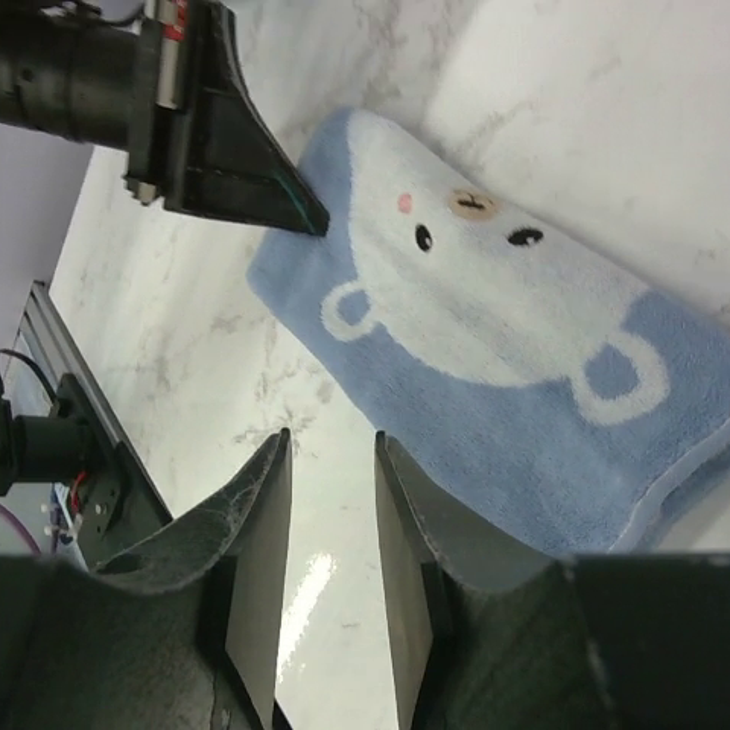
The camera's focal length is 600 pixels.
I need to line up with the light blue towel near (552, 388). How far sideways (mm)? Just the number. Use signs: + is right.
86

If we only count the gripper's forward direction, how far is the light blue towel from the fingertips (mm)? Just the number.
63

